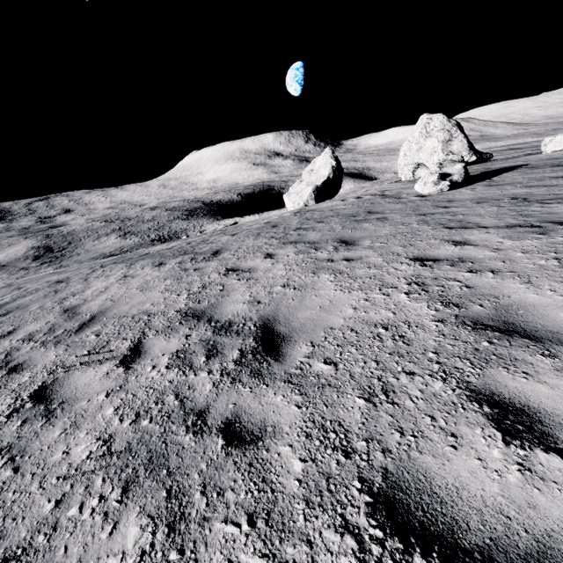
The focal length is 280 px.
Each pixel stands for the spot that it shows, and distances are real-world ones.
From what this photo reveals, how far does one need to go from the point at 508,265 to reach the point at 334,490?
4.00 m

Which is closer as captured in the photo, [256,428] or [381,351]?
[256,428]

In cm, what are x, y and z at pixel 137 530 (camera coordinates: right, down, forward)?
(-90, 156, 177)

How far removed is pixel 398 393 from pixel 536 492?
94 centimetres

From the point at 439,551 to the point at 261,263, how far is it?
5770mm

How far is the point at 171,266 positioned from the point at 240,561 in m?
7.86

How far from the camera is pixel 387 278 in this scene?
175 inches

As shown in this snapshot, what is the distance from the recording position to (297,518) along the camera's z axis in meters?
1.65

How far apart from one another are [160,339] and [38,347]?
99.1 inches

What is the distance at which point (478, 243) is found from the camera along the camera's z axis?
507cm

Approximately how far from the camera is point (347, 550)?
4.81ft

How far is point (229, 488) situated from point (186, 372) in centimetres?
159

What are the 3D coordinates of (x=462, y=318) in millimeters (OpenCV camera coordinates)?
(1988, 411, 3096)

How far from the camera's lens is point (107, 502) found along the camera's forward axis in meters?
1.97

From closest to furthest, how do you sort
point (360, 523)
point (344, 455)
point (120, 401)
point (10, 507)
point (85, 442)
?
point (360, 523) → point (344, 455) → point (10, 507) → point (85, 442) → point (120, 401)

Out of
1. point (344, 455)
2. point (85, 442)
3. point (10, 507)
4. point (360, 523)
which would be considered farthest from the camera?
point (85, 442)

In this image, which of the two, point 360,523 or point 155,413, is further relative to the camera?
point 155,413

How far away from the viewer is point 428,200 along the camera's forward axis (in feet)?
34.7

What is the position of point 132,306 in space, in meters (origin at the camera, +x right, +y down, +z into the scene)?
(-3.11, 0.52, 5.87)

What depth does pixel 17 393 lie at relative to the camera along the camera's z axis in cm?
357

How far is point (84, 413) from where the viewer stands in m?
2.94

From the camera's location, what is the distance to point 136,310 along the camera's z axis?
5.62 metres
